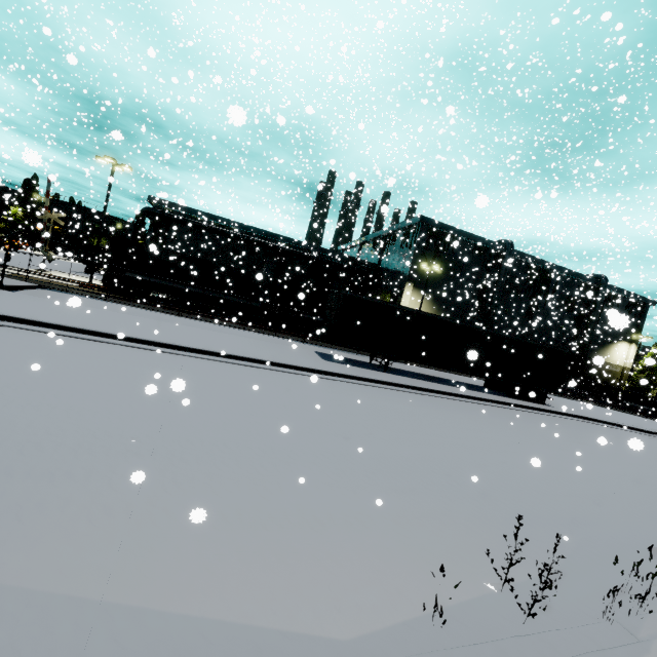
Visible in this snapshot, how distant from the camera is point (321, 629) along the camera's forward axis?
2982 millimetres

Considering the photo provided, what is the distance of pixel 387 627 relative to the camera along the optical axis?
317 centimetres

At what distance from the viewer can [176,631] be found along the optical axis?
267 cm

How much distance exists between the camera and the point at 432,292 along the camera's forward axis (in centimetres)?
4044

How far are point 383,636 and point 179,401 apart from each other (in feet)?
19.8

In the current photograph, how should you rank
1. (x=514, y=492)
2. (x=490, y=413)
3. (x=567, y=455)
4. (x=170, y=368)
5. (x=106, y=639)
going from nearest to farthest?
(x=106, y=639) → (x=514, y=492) → (x=170, y=368) → (x=567, y=455) → (x=490, y=413)

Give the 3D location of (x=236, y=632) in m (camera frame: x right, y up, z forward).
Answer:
(-0.78, -2.58, 2.78)

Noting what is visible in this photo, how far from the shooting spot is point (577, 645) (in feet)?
11.2

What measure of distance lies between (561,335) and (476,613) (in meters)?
53.5

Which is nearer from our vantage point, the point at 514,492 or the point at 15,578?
the point at 15,578

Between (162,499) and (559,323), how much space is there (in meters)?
54.9

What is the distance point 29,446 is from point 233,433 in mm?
3038

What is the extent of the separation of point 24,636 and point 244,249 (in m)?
43.5

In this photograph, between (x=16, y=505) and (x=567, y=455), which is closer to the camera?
(x=16, y=505)

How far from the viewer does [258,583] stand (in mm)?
3301

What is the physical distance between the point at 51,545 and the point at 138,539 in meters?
0.73

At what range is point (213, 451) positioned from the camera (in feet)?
18.6

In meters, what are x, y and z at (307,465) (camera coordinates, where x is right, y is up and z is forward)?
(-0.38, -2.50, 5.98)

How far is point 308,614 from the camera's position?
3.10 m

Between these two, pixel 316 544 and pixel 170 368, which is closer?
pixel 316 544

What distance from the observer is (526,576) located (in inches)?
174

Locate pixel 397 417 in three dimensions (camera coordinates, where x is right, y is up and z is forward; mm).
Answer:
(2243, -2874, 10633)

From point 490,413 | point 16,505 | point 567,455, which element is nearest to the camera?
point 16,505
